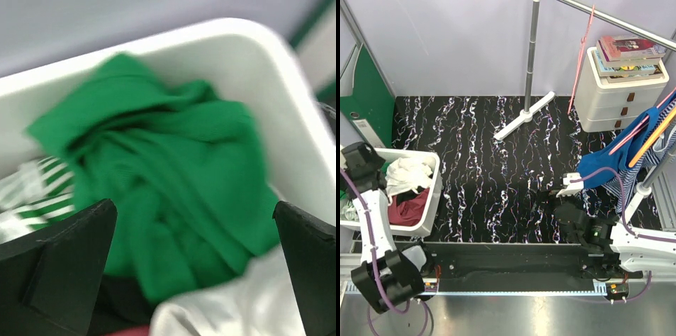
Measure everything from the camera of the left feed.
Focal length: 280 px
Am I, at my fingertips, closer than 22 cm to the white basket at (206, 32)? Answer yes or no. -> Yes.
